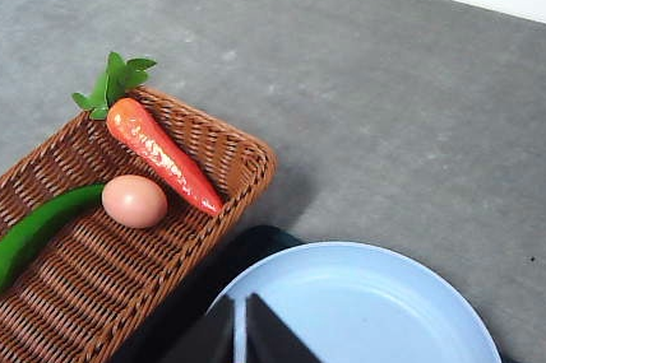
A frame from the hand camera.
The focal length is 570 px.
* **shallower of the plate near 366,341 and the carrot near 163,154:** The plate
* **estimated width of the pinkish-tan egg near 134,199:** 5.3 cm
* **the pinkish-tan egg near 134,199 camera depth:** 46.7 cm
